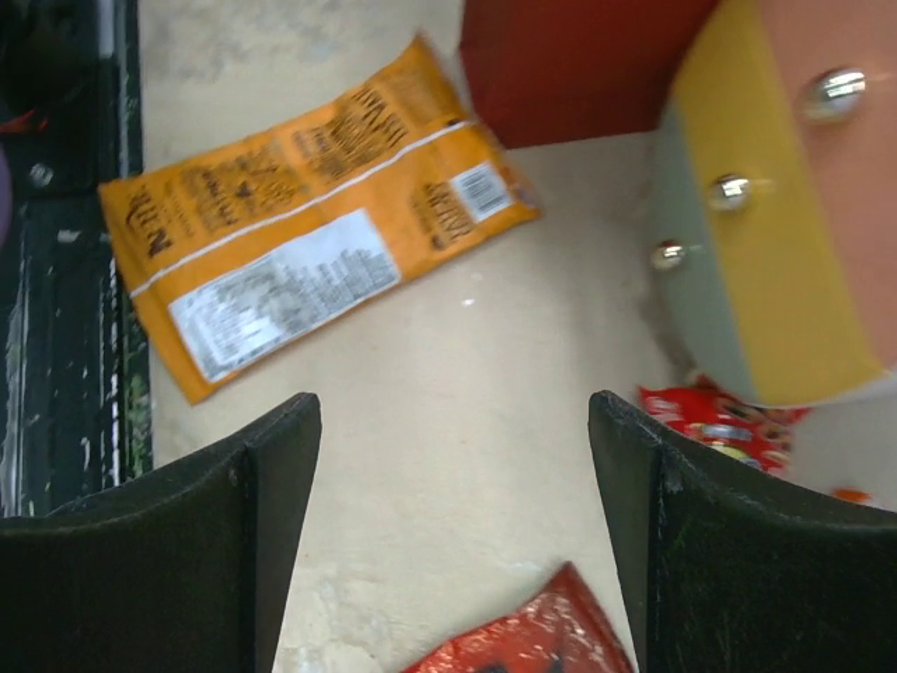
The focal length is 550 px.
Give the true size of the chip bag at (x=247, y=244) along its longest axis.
11.1 inches
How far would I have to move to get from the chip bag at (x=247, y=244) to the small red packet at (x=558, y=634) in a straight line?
12.9 inches
